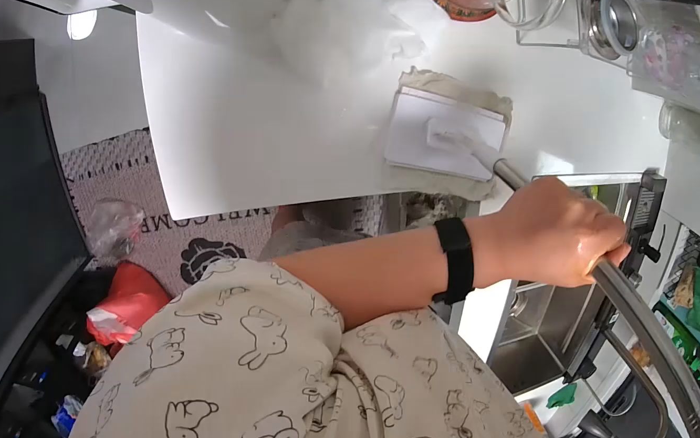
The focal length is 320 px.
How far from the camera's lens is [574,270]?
183 mm

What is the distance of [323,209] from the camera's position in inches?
48.89

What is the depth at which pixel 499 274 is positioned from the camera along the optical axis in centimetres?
22.5

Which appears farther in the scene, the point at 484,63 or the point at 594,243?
the point at 484,63

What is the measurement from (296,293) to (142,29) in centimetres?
36.1

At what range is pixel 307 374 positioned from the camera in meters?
0.13

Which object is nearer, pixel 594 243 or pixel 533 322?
pixel 594 243

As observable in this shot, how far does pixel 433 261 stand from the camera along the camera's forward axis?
244 mm

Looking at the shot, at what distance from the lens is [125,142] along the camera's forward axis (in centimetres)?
102.6

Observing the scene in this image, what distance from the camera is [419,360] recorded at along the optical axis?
0.20m

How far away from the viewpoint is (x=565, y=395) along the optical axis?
827mm

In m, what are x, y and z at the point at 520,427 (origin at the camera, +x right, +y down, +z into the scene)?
(0.149, 0.175, 0.204)

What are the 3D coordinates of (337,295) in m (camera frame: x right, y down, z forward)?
(-0.009, 0.056, 0.231)

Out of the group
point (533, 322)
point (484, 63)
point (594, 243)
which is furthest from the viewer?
point (533, 322)

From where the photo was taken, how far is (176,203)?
380 millimetres

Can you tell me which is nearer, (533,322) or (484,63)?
(484,63)

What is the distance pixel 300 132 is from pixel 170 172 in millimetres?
174

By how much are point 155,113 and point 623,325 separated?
1159 mm

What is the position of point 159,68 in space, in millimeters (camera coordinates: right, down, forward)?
(-219, -180, 300)

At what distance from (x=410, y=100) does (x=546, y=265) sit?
251mm

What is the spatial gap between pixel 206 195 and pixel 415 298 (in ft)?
0.94

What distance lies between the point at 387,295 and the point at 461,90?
289mm

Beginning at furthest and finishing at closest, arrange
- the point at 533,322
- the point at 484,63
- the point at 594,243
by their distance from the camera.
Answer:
the point at 533,322
the point at 484,63
the point at 594,243
